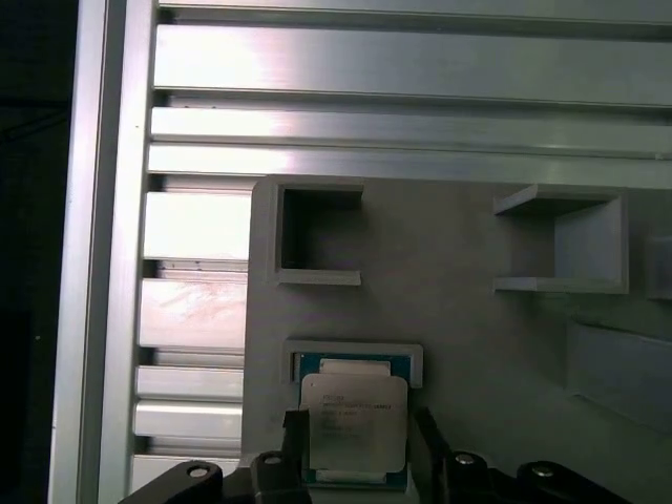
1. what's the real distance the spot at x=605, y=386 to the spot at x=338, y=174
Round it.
Approximately 14 cm
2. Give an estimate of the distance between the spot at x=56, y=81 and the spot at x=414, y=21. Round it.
Approximately 115 cm
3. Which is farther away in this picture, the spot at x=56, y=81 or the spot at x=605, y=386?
The spot at x=56, y=81
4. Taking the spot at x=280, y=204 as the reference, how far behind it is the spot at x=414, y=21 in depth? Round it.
Approximately 5 cm
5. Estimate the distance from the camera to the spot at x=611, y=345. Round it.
Approximately 16 cm
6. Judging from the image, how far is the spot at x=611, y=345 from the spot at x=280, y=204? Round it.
Approximately 14 cm
